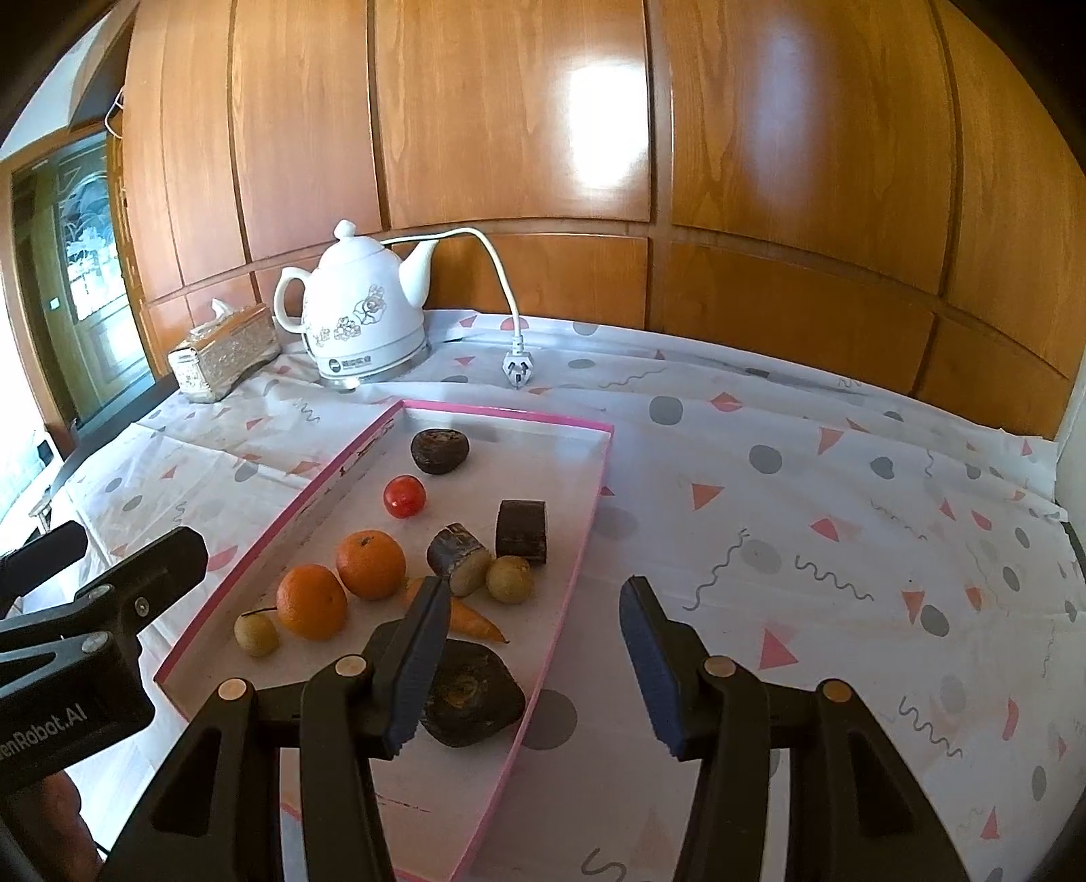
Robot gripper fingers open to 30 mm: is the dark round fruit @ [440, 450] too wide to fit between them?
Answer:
Yes
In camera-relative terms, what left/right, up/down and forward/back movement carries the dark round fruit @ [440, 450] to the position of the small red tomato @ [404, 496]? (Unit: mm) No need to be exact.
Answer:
left: 15, down: 32, back: 38
